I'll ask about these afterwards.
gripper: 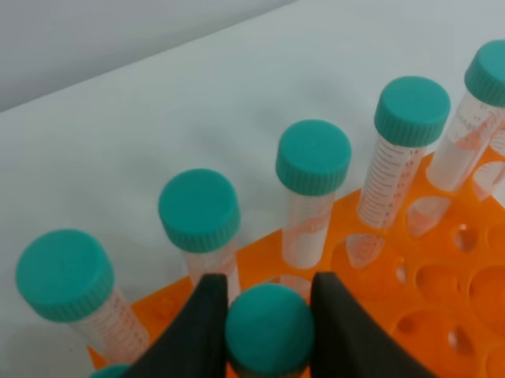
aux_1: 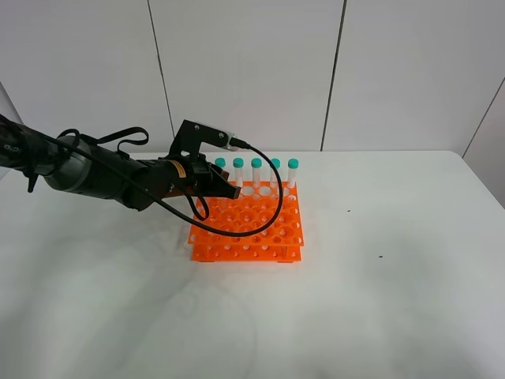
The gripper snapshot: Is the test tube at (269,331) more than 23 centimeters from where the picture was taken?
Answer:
No
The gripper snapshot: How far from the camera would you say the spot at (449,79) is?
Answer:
Approximately 32.5 centimeters
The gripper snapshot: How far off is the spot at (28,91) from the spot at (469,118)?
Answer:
Approximately 28.1 centimeters
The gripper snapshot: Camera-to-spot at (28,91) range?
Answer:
Approximately 32.5 centimeters
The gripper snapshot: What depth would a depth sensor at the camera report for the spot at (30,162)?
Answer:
Approximately 28.1 centimeters
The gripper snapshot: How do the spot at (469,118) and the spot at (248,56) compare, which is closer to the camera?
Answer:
The spot at (469,118)
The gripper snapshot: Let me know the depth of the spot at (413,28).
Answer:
Approximately 36.1 centimeters
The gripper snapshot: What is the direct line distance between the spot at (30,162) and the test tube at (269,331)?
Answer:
Approximately 22.9 centimeters
